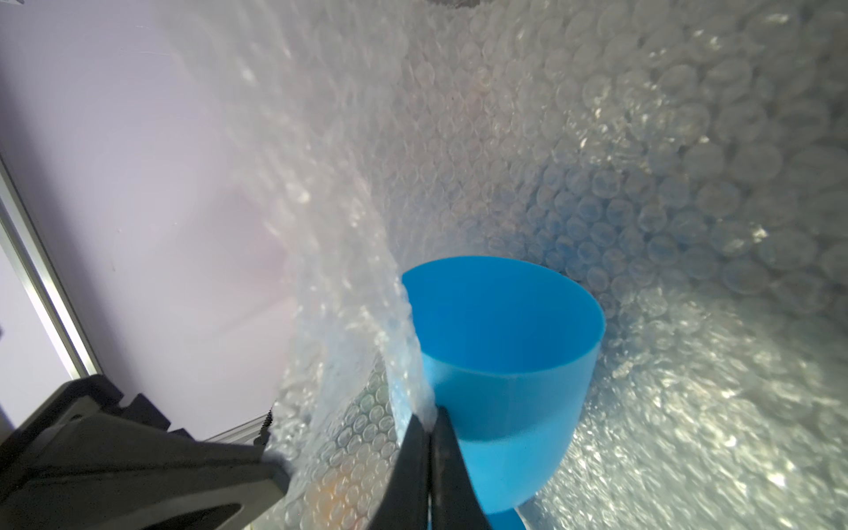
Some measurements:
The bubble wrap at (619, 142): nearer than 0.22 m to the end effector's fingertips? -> Yes
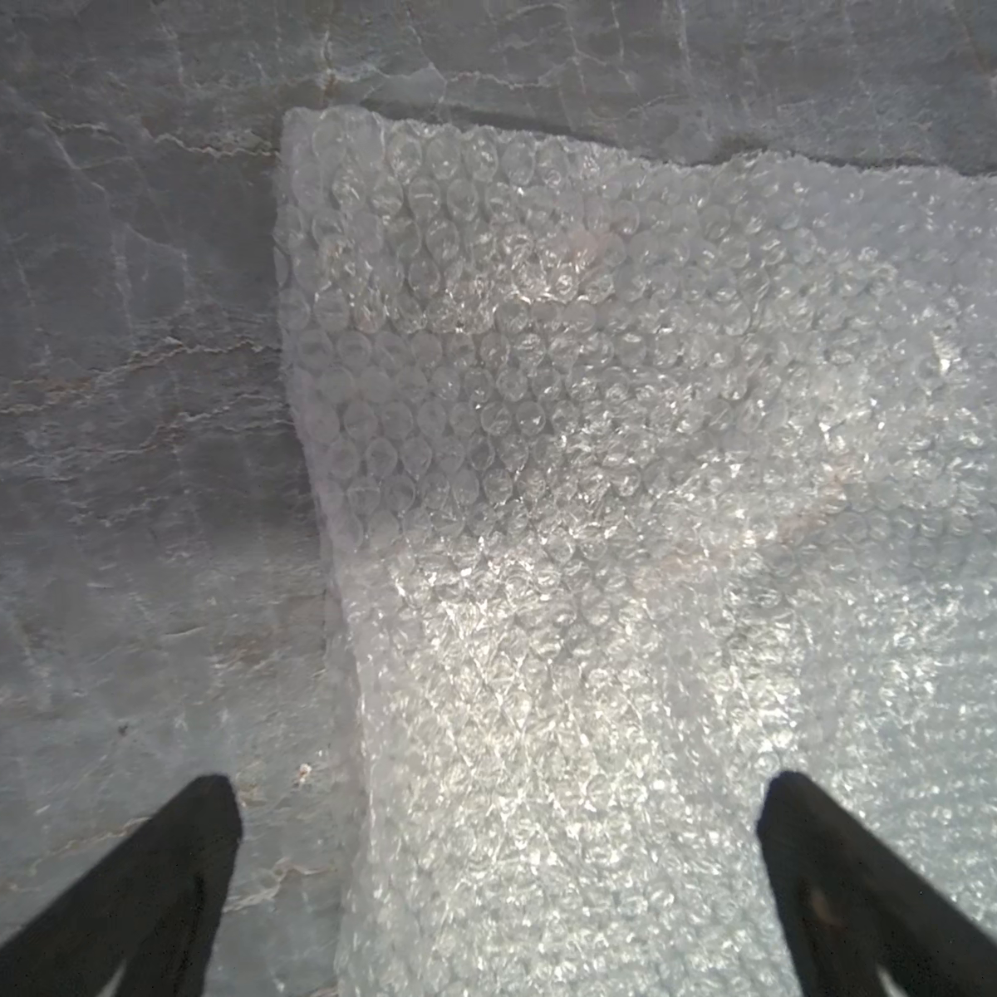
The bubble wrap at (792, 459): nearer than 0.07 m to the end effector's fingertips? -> No
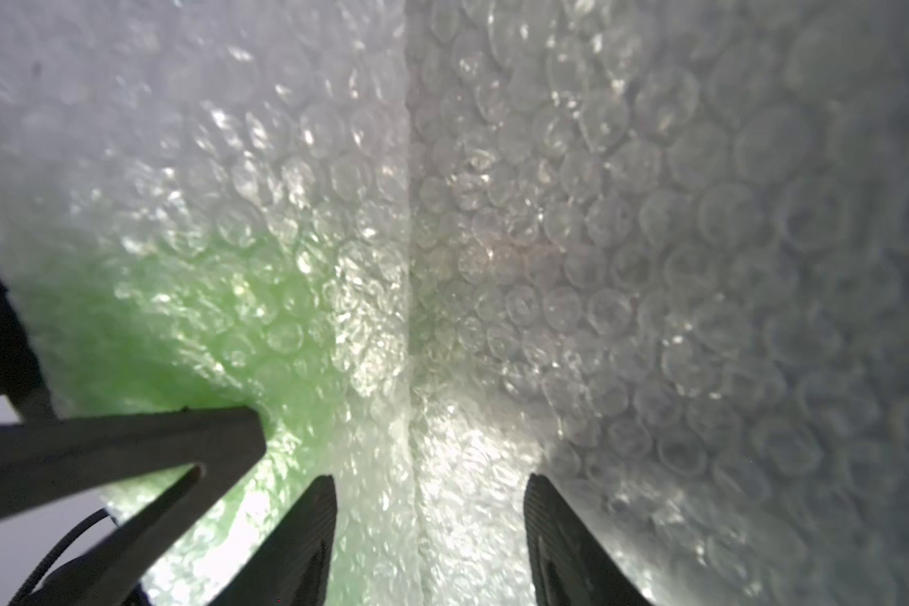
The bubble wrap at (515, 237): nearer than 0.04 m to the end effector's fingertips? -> No
